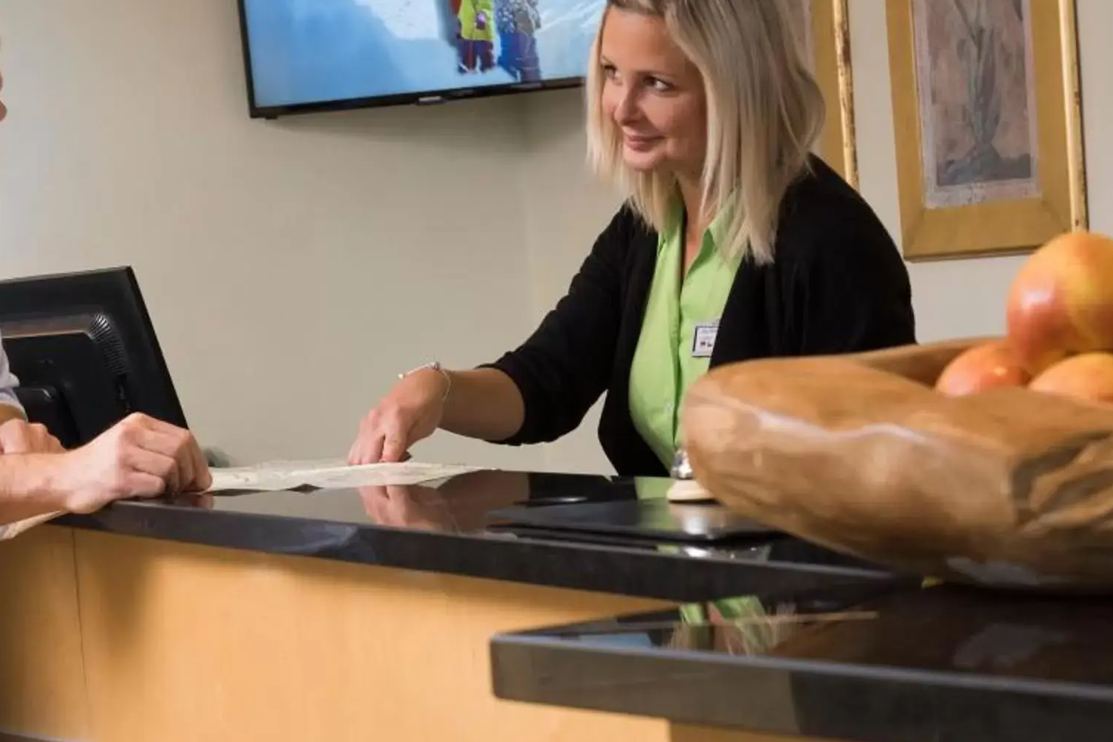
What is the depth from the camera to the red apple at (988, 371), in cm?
121.6
